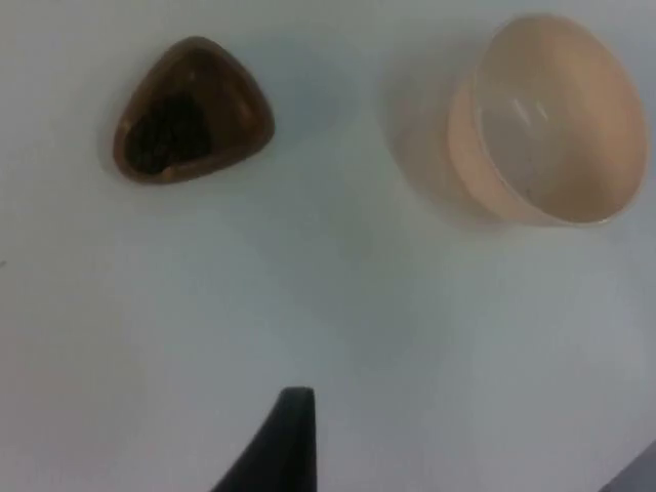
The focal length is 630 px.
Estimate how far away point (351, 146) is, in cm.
42.5
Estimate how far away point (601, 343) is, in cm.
47.3
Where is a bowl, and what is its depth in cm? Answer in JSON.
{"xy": [548, 117], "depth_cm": 48.1}
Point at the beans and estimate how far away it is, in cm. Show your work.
Position in the image: (173, 128)
Opposite edges: (125, 150), (204, 119)
Size in pixels = √((204 - 125)² + (150 - 119)²) = 85 px
Actual size ≈ 4.9 cm
Distance = focal length × actual size / size in pixels = 630 × 4.9 / 85 = 36.3 cm
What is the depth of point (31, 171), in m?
0.342
